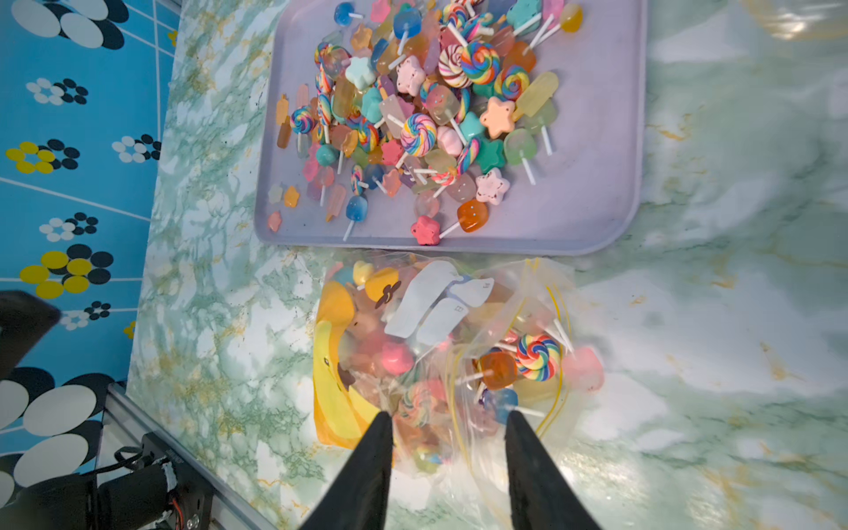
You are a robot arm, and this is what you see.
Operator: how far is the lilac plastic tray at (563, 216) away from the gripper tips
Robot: roughly 5.6 inches
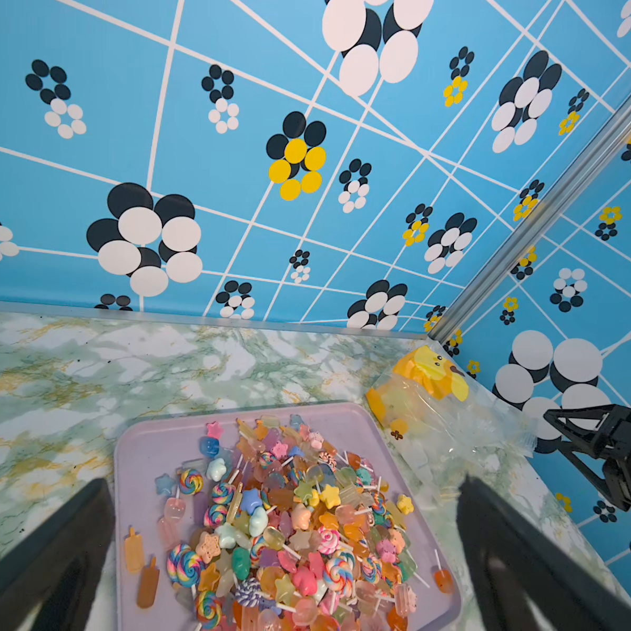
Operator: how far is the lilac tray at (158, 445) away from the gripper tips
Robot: roughly 14.5 inches
